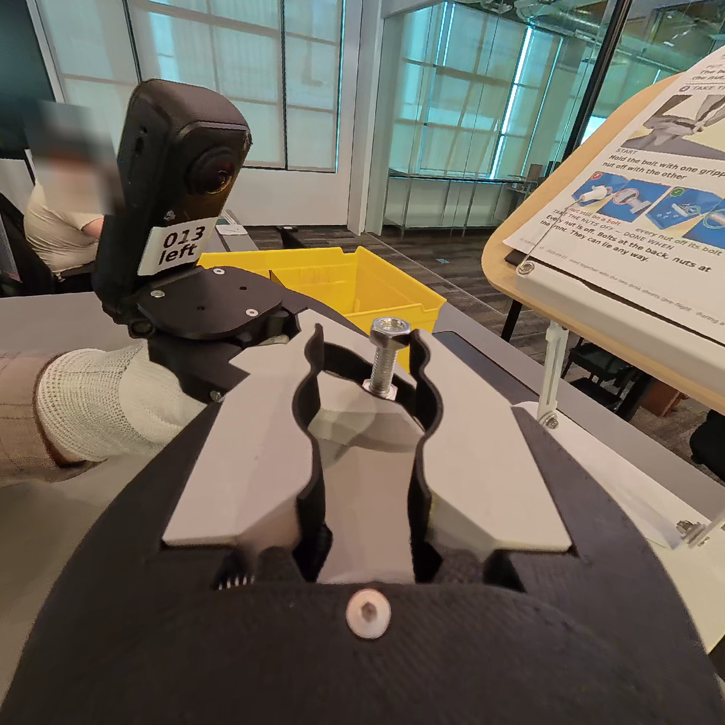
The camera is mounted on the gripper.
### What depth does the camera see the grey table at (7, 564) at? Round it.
The camera is 9 inches from the grey table at (7, 564).

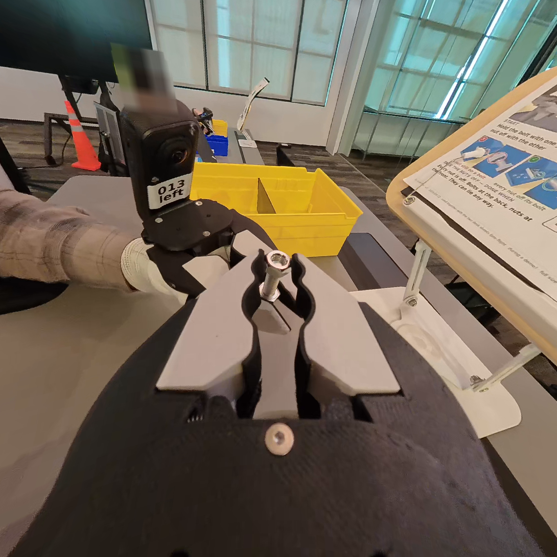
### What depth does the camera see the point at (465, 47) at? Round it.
The camera is 164 inches from the point at (465, 47).

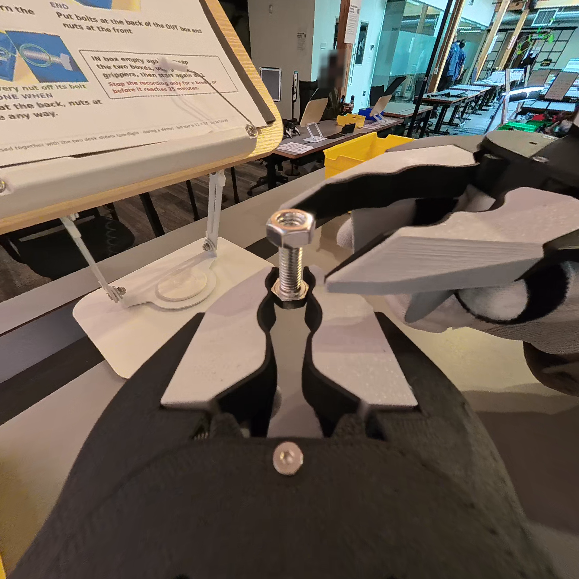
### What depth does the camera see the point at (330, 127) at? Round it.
The camera is 115 inches from the point at (330, 127).

